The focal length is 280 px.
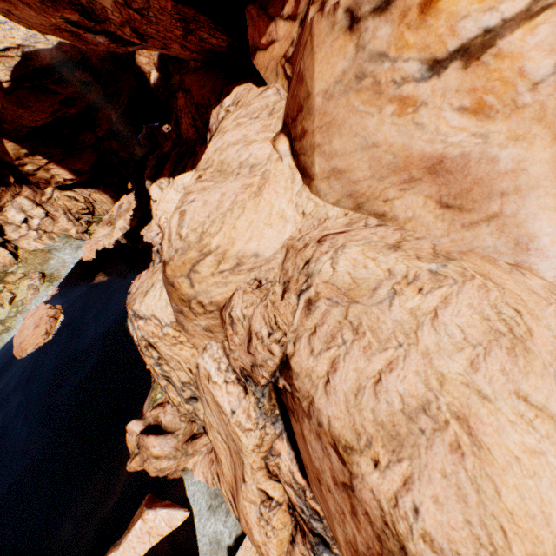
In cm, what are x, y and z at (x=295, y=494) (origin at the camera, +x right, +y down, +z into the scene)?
(41, 500, 642)

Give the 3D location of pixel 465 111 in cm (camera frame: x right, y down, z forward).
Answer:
(266, -236, 395)

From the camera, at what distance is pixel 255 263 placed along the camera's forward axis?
5.78 meters

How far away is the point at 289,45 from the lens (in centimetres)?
776

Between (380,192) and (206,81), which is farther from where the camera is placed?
(206,81)

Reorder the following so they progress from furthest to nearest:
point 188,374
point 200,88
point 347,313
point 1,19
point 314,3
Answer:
point 1,19
point 200,88
point 188,374
point 314,3
point 347,313

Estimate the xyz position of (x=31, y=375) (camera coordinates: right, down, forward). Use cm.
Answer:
(-1643, 652, 1855)

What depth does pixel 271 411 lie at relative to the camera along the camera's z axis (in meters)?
6.69

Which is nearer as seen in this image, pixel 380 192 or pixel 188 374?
pixel 380 192

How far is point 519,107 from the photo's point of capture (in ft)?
11.9

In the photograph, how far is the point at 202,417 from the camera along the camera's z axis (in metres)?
9.48

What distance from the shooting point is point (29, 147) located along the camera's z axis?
27.7m

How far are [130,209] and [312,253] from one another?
3325 centimetres

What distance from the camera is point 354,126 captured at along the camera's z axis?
4.82 metres

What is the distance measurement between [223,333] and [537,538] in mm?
5554

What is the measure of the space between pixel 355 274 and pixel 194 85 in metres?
17.8

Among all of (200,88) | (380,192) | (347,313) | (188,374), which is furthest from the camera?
(200,88)

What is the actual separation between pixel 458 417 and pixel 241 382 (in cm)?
512

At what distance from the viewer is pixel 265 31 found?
8.73m

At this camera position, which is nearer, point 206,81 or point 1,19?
point 206,81

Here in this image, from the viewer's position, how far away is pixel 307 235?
5.39 meters

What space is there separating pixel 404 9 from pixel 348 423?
5.63 meters

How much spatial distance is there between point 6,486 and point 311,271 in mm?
19590
